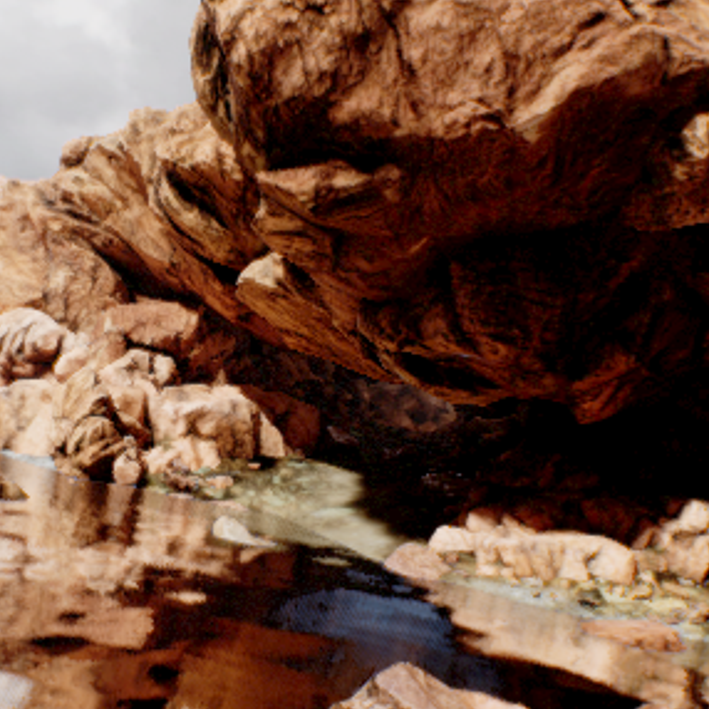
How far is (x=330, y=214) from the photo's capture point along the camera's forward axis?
39467mm

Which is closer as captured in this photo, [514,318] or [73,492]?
[514,318]

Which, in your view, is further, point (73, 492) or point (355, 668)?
point (73, 492)

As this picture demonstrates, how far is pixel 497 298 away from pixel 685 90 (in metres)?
12.4

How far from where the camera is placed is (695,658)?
3796 cm

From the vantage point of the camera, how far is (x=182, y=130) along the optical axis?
205 ft

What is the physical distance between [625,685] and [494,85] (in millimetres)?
24139

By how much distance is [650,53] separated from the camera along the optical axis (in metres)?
36.7

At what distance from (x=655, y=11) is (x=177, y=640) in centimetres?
3612

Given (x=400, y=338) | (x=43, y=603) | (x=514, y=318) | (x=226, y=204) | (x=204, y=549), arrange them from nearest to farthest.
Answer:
(x=43, y=603), (x=204, y=549), (x=514, y=318), (x=400, y=338), (x=226, y=204)

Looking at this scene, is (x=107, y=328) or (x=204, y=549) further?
(x=107, y=328)

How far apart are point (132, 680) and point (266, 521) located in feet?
114

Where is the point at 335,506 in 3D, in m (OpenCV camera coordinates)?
(-1.80, 11.43, 59.59)

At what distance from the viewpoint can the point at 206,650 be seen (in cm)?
2334

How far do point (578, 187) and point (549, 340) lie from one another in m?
8.81

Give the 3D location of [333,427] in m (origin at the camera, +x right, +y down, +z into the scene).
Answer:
(-2.59, 7.13, 77.12)

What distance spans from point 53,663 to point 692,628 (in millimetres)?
34674

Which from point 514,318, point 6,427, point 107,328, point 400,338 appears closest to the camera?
point 514,318

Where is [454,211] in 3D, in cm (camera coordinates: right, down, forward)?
(440, -680, 4037)

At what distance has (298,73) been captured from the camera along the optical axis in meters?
37.3

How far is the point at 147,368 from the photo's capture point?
6942 cm

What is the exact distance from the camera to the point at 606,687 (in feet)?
96.5

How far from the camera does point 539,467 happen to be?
51418 mm
